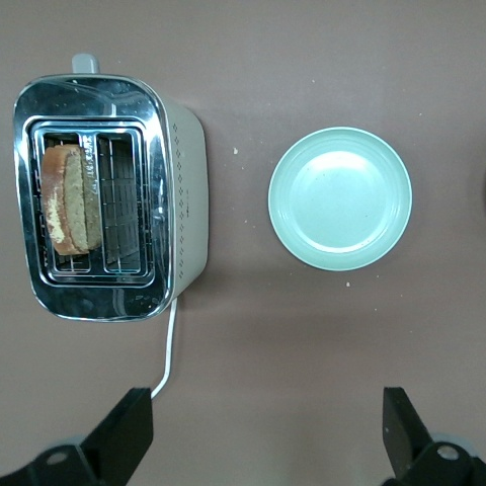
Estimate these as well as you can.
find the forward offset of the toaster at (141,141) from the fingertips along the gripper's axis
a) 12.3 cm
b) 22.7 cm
b
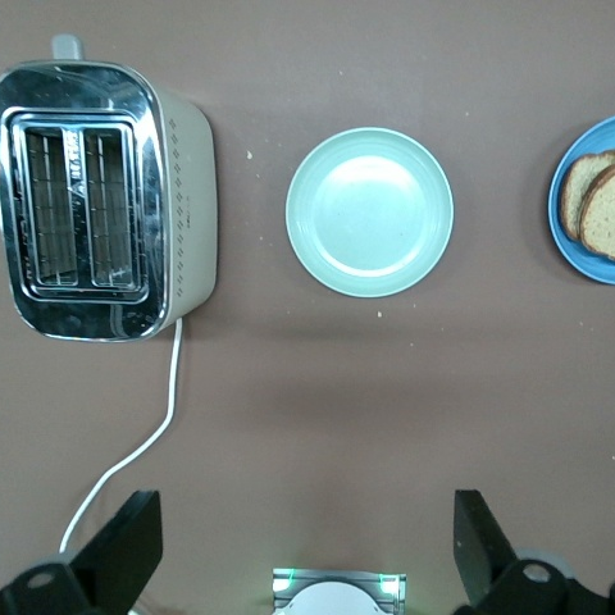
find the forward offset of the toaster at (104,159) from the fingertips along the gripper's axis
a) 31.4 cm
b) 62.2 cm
a
